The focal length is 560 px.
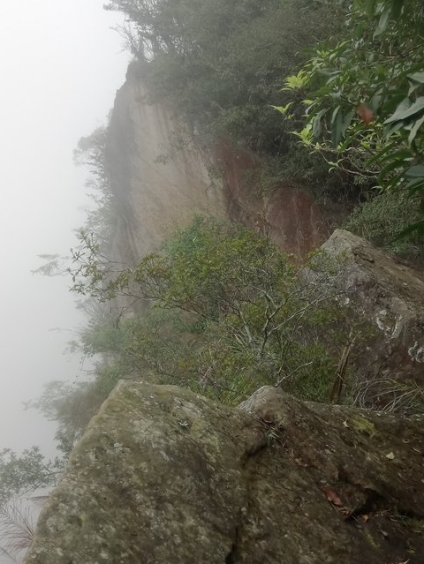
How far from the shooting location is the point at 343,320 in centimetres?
547

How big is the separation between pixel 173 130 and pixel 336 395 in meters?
13.1

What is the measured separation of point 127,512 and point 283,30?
36.9 ft

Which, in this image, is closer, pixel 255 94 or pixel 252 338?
pixel 252 338

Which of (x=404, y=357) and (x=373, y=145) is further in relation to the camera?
(x=373, y=145)

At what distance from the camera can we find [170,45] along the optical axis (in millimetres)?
15328

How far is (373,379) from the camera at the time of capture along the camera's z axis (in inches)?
190

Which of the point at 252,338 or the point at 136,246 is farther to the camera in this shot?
the point at 136,246

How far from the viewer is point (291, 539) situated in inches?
87.3

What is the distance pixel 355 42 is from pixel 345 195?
7.25 meters

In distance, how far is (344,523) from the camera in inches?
92.8

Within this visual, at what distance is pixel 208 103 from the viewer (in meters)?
13.9

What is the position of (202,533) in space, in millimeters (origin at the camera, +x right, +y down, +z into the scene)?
(-32, 940, 2095)

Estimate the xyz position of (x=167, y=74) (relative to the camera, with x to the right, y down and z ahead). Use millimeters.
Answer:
(-1147, -5405, 14526)

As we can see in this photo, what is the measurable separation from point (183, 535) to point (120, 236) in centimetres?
1943

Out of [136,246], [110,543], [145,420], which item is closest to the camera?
[110,543]

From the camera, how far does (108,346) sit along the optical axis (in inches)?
560

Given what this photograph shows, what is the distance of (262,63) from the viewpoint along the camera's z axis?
1168 cm

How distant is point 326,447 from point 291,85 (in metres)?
3.58

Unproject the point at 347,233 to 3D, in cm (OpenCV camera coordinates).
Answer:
(162, -58, 654)

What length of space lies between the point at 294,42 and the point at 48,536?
1111cm

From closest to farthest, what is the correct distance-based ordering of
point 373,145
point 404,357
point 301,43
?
point 404,357
point 373,145
point 301,43

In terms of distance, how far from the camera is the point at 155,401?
2.61 m
